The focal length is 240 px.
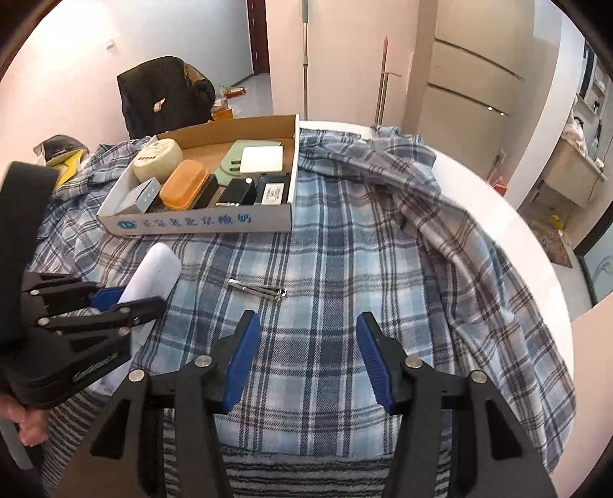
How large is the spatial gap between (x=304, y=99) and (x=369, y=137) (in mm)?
1385

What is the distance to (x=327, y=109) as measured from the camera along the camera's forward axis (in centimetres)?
143.1

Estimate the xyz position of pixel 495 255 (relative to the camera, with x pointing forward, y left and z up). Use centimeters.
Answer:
(16.2, -17.1, 0.1)

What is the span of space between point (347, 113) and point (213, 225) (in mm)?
1605

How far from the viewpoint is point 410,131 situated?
1.149 m

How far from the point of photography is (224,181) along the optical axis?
26.9 centimetres

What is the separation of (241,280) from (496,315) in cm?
21.8

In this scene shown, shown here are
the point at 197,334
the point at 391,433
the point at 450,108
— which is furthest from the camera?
the point at 450,108

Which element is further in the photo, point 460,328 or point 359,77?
point 359,77

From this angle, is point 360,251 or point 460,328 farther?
point 360,251

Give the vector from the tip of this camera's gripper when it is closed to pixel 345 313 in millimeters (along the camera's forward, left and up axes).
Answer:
(50, -30, -8)

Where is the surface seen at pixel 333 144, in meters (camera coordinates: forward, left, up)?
(0.287, -0.036, 0.148)

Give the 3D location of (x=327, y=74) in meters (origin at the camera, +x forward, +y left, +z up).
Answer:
(1.209, -0.145, 1.192)

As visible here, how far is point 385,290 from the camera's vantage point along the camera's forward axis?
18.9cm

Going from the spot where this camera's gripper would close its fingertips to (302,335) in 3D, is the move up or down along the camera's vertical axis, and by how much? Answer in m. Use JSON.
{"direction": "down", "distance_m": 0.023}

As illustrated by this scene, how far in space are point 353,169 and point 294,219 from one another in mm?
92

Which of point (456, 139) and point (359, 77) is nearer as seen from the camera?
point (456, 139)

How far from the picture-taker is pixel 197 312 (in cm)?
18.0

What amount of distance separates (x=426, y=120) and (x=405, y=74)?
49.6 cm

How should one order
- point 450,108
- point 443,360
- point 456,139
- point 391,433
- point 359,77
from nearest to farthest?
point 391,433 < point 443,360 < point 450,108 < point 456,139 < point 359,77

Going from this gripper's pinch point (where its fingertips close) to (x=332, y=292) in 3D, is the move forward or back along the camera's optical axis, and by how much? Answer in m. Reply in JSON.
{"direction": "forward", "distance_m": 0.061}

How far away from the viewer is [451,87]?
29.14 inches

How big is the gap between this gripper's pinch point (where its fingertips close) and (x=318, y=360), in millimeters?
50

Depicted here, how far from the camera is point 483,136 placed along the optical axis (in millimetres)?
876

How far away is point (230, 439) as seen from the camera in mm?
124

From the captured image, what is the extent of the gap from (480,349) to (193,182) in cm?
31.8

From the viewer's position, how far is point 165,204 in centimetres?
22.9
